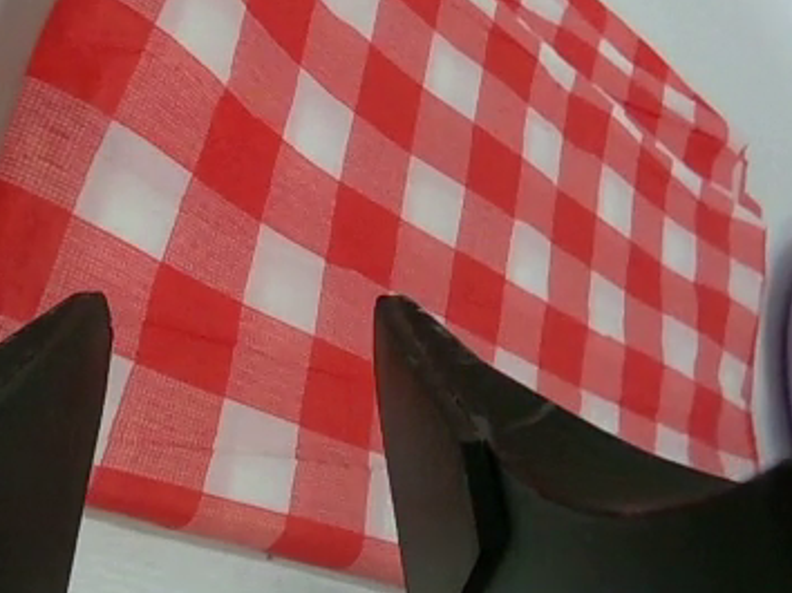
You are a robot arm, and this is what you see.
How far does the arm still need to advance before the fingertips are even with the cloth at pixel (323, 86)? -> 138 millimetres
Would the gripper have to move left or right to meet the cloth at pixel (323, 86)? -> right
